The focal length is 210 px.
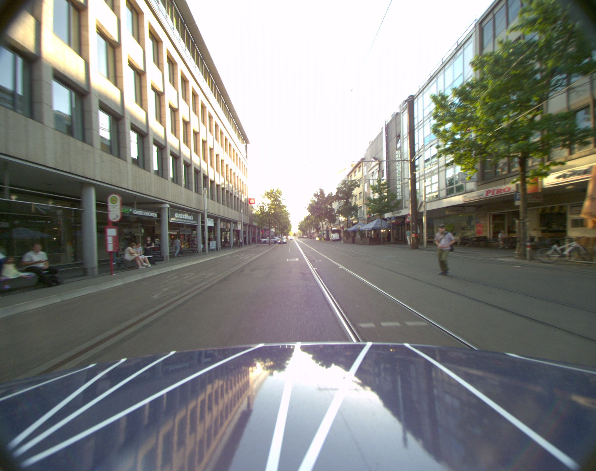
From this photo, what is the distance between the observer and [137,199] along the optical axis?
11.5 m

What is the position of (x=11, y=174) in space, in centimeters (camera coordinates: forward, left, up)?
(690, 949, 207)

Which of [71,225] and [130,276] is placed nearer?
[130,276]

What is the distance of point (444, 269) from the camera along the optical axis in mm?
7414

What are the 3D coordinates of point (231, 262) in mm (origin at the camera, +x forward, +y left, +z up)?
(14262, 4589, -1673)

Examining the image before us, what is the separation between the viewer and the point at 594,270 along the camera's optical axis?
7.28 metres

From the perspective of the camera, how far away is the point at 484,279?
700cm

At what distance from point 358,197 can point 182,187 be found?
3855cm

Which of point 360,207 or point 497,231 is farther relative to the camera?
point 360,207

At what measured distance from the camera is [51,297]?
18.9ft

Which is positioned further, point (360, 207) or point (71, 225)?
point (360, 207)

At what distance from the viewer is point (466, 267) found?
9119 millimetres

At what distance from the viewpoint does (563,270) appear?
7.60 m

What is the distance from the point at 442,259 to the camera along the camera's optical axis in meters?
7.43

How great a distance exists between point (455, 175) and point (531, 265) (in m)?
13.1

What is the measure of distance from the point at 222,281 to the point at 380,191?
2109cm

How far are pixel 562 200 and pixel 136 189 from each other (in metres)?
22.7

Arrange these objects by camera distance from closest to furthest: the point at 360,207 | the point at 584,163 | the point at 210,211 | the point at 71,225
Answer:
the point at 584,163 → the point at 71,225 → the point at 210,211 → the point at 360,207

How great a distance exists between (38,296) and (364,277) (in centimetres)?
1013

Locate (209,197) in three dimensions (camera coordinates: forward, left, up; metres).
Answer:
(20.42, 8.78, 3.95)

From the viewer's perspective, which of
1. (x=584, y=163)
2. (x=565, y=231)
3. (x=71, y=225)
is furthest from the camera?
(x=71, y=225)

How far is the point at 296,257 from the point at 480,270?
34.3ft

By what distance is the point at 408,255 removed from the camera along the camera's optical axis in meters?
14.4
